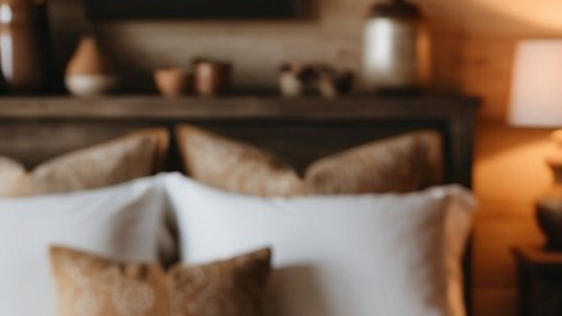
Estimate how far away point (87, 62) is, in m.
3.857
